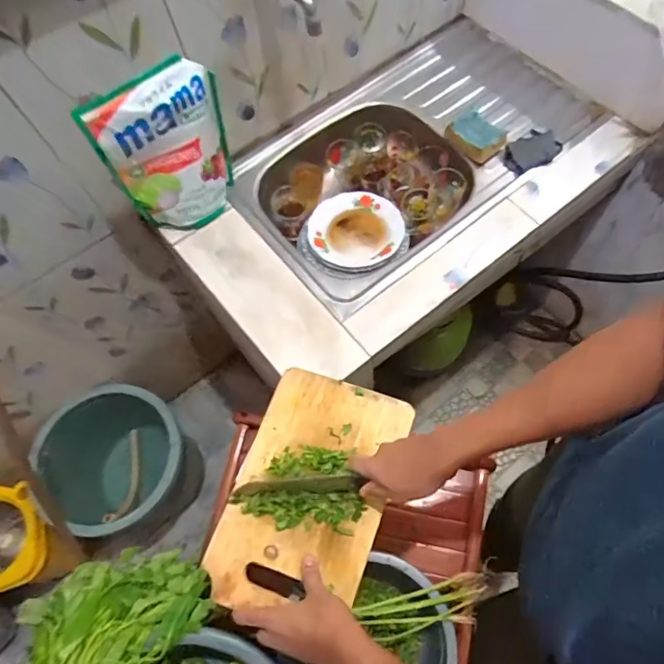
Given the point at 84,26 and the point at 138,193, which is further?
the point at 138,193

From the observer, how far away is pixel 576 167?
0.887 meters

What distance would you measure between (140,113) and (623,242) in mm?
1024

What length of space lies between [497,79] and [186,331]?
3.024 ft

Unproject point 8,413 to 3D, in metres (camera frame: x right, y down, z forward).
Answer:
(-0.695, 0.182, 1.091)

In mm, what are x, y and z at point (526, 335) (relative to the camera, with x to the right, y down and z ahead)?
(594, 12, 1416)

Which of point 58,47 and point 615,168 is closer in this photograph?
point 58,47

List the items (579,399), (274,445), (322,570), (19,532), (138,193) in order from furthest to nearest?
(19,532) > (138,193) > (274,445) > (322,570) > (579,399)

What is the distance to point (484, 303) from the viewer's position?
4.491ft

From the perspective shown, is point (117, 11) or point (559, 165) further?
point (559, 165)

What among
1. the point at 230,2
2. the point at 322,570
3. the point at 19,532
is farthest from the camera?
the point at 19,532

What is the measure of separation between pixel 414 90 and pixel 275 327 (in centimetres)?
60.9

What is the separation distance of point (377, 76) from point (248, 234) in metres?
0.443

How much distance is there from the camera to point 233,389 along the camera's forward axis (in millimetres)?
1430

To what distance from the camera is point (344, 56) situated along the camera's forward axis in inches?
38.48

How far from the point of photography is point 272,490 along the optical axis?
1.866 ft

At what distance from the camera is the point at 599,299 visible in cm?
128.0

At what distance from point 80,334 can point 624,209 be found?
3.999 ft

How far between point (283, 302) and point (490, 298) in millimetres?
766

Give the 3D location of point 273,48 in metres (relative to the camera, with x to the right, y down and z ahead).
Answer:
(-0.091, -0.462, 0.851)

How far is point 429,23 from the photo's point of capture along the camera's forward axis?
1.040 metres

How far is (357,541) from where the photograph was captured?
54.4cm

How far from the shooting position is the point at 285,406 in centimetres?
61.8
